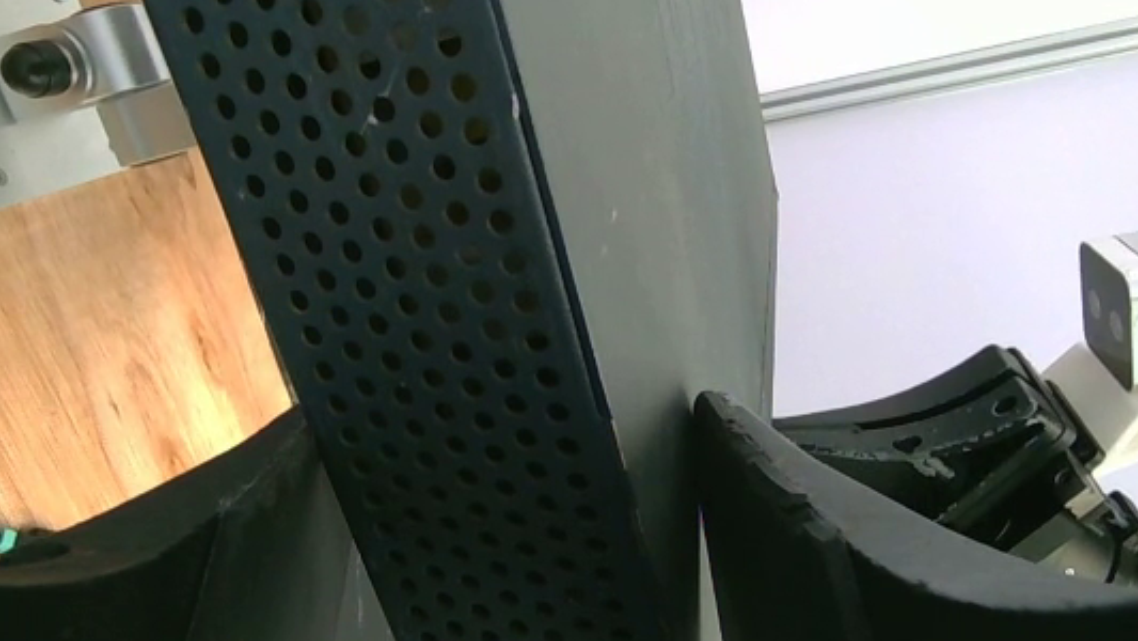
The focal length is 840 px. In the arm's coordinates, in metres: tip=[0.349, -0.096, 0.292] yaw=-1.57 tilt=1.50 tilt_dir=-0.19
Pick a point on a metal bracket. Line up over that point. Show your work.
Metal bracket: pixel (107, 116)
Going straight down, the gripper lands at: (530, 412)
Gap right in the image ≈ 0.065 m (measured in the arm's xy plane; from this camera angle, the point appears left of the landing spot)
Gap up in the image ≈ 0.191 m
Image right, in the arm's axes = (cos(yaw), sin(yaw)) = (cos(-1.57), sin(-1.57)) = (0.001, -1.000)
Image up, in the arm's axes = (-sin(yaw), cos(yaw)) = (1.000, 0.001)
Move = gap right · image right + gap up · image up = 0.065 · (0.001, -1.000) + 0.191 · (1.000, 0.001) = (0.191, -0.065) m
Goal = tip + move = (0.349, -0.096) + (0.191, -0.065) = (0.540, -0.161) m
Length of the move = √(0.191² + (-0.065)²) = 0.202 m
Lined up before the move (within 0.02 m)? 0.202 ≥ 0.02, so no
